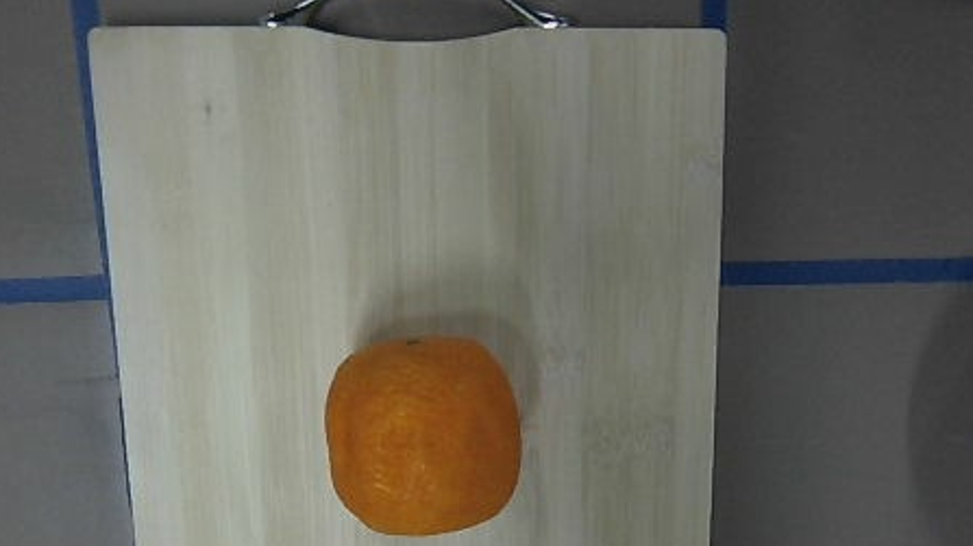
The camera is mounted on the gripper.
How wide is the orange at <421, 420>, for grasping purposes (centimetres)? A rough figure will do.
I'd say 7 centimetres.
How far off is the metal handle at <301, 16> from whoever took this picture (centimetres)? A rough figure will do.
About 38 centimetres from the camera.
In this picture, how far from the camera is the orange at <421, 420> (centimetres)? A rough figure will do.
The orange at <421, 420> sits about 34 centimetres away.
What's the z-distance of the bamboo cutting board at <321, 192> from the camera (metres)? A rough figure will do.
Somewhere near 0.39 metres.
